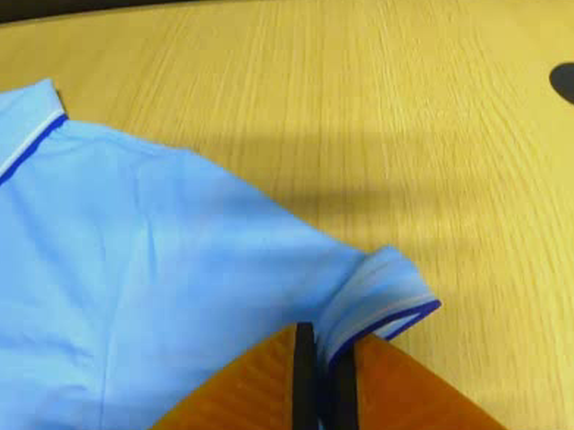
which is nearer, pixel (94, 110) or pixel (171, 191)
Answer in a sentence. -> Comparing pixel (94, 110) and pixel (171, 191), the smaller distance from the camera belongs to pixel (171, 191).
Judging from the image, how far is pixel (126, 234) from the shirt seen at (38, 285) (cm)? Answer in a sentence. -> The segment joining pixel (126, 234) and the shirt seen at (38, 285) has a length of 5.3 centimeters.
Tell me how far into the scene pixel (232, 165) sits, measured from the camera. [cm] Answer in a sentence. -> Seen from the camera, pixel (232, 165) lies at a depth of 23.7 centimeters.
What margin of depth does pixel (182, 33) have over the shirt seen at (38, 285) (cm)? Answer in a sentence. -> Along the optical axis, pixel (182, 33) lies beyond the shirt seen at (38, 285) by 11.7 centimeters.
